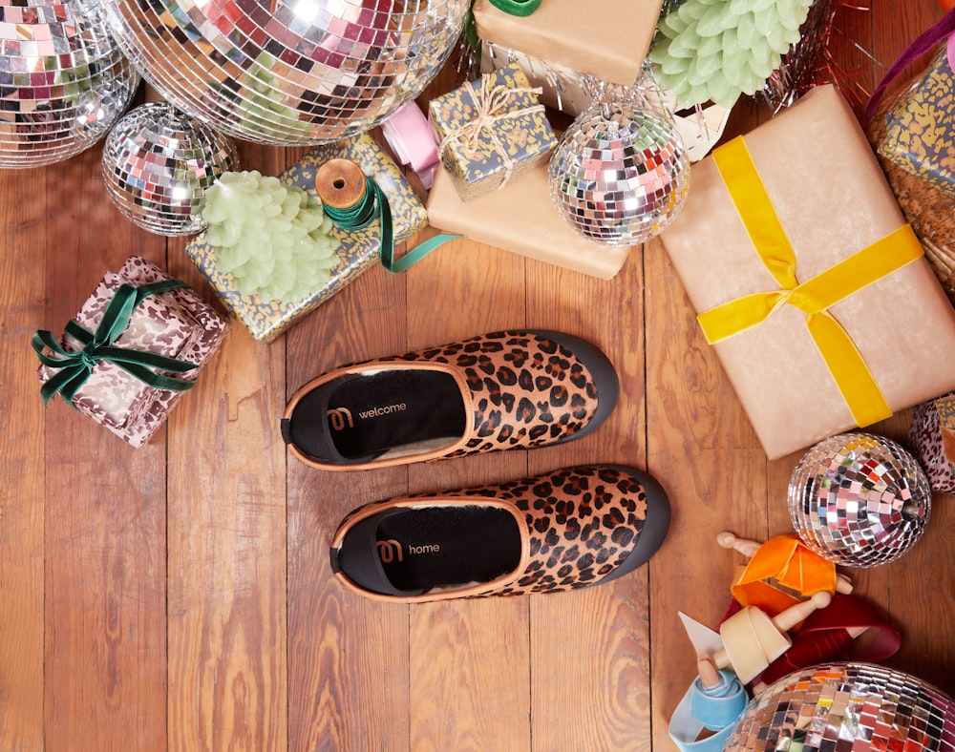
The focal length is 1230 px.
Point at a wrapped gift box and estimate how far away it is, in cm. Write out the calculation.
Pixel: (348, 244)
Opposite edges: (231, 313), (399, 172)
Apparent size = √((399 − 231)² + (313 − 172)²) = 219 px
Real size ≈ 17.2 cm
Depth = focal length × real size / apparent size = 1230 × 17.2 / 219 = 96.6 cm
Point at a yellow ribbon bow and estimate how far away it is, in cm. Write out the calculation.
Pixel: (806, 291)
Opposite edges: (714, 151), (889, 414)
Apparent size = √((889 − 714)² + (414 − 151)²) = 316 px
Real size ≈ 24.3 cm
Depth = focal length × real size / apparent size = 1230 × 24.3 / 316 = 94.6 cm
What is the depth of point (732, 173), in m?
0.95
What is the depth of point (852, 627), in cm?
95.4
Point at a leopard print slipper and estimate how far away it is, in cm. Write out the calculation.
Pixel: (505, 536)
Opposite edges: (333, 559), (668, 513)
Apparent size = √((668 − 333)² + (559 − 513)²) = 338 px
Real size ≈ 27.0 cm
Depth = focal length × real size / apparent size = 1230 × 27.0 / 338 = 98.3 cm
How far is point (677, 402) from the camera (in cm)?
100.7
